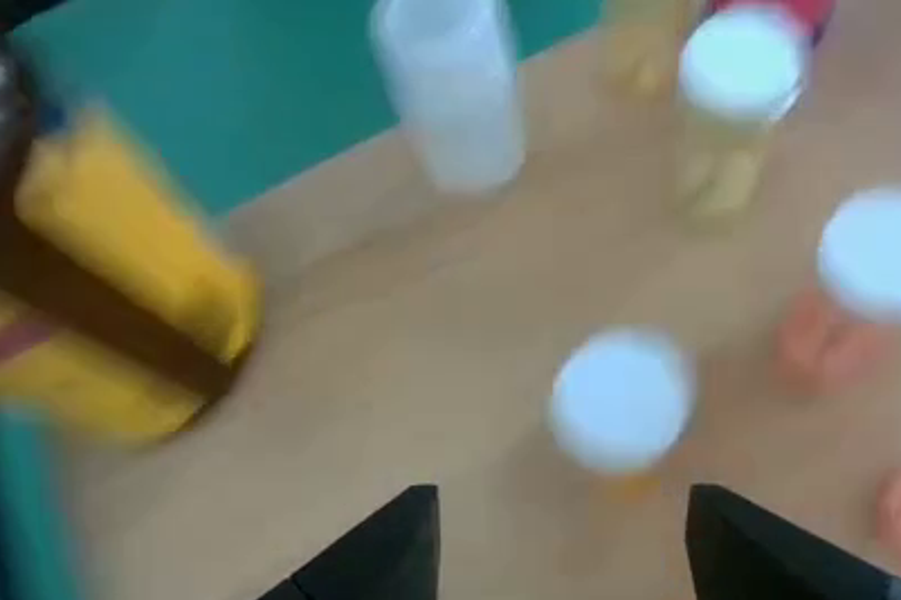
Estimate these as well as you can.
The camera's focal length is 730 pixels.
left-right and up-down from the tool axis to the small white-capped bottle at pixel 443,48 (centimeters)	2.7 to the left and 7.4 up
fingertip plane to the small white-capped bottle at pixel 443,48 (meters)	0.101
